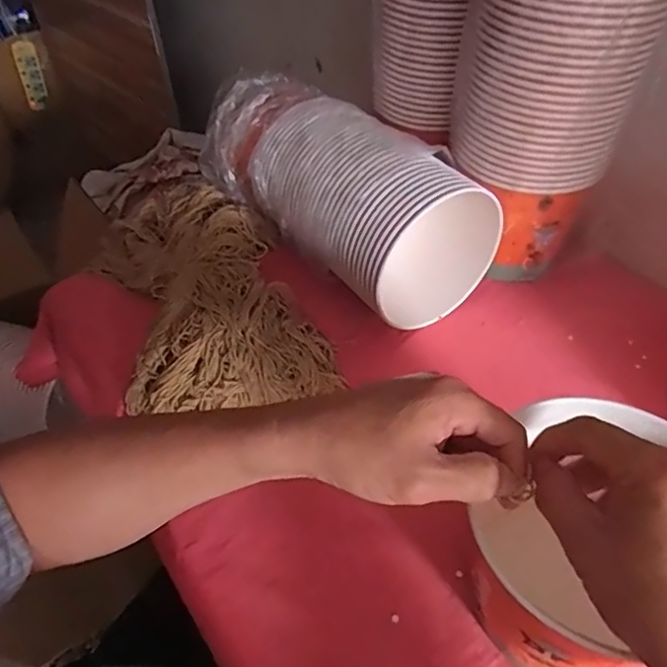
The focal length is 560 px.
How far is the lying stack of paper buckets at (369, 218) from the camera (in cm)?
66.2
